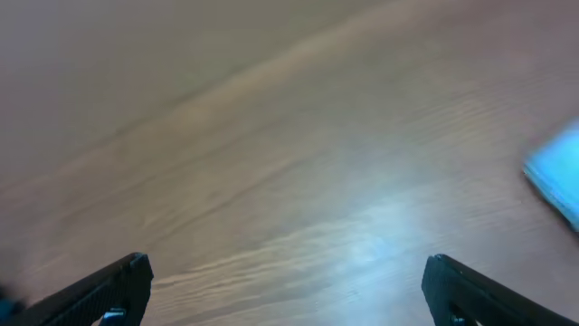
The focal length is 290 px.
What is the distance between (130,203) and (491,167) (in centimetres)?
64.7

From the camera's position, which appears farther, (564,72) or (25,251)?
(25,251)

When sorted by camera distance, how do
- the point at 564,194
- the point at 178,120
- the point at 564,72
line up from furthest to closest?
the point at 178,120, the point at 564,72, the point at 564,194

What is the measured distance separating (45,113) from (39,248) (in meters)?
0.313

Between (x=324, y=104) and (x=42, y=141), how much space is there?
657mm

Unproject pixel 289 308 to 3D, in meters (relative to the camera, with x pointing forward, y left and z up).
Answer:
(0.418, -0.004, -0.209)

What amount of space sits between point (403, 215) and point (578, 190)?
0.185 metres

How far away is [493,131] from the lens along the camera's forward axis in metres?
0.403

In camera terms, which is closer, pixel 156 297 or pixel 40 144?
pixel 156 297

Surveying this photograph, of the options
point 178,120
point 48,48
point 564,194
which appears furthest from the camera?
point 178,120

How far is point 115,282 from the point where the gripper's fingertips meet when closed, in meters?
0.048

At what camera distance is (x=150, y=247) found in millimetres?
550

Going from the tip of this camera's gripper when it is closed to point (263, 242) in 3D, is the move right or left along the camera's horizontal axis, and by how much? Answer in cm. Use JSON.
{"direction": "left", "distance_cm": 3.7}

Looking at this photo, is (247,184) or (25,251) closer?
(247,184)

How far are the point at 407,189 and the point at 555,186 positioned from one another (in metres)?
0.160

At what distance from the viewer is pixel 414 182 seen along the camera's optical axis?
1.369ft

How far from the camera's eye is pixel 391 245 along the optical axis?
0.399m

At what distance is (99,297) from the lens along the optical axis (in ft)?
0.231

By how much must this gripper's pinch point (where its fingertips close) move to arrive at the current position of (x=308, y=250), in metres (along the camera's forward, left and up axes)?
(0.344, -0.032, -0.098)

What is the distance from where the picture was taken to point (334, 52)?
0.560 metres

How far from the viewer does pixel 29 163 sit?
2.395 feet

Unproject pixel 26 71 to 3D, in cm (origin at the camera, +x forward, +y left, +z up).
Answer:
(52.2, 46.7, 16.2)

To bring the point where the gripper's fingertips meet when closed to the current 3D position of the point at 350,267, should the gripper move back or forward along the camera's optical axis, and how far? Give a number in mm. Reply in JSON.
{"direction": "forward", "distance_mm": 313}

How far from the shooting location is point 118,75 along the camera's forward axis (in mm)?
579

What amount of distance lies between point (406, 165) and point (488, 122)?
4.94 inches

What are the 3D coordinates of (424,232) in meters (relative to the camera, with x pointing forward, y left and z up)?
(0.389, -0.184, -0.094)

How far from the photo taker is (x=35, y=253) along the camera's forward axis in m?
0.668
